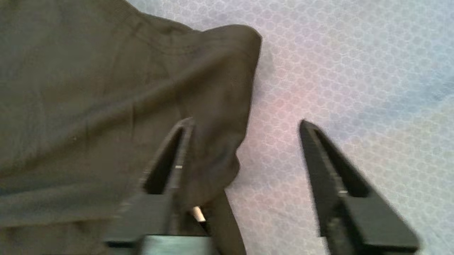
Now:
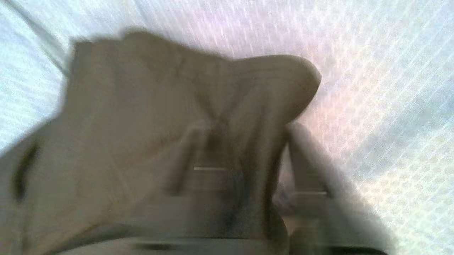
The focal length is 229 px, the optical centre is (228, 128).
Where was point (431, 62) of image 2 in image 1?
[343, 89]
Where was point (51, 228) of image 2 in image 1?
out of view
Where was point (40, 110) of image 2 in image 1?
out of view
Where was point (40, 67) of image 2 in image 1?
out of view
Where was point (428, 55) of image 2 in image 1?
[342, 83]
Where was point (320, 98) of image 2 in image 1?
[259, 100]
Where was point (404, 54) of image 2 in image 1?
[326, 79]
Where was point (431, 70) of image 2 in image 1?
[343, 95]
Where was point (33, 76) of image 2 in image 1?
out of view
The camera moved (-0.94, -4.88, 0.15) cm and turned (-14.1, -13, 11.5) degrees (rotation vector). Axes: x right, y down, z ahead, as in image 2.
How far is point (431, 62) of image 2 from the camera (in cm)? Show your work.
In image 1: (343, 89)
Lens distortion: small
With the camera's turn undone = (343, 89) rotated by (14.1, 13, -11.5) degrees = (414, -20)
Parallax in y = -20 - 62 = -82 px
Pixels from centre = -20 - 128 = -148 px
Depth = (focal length * move down - pixels from centre * move ahead) / parallax = (229 * (-4.88) - (-148) * 0.15) / (-82) = (-1117.52 - (-22.2)) / (-82) = -1095.32 / (-82) = 13.4 cm
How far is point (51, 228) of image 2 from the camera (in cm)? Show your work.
In image 1: out of view, so can't triangulate
Depth by eye ≈ 13.2 cm
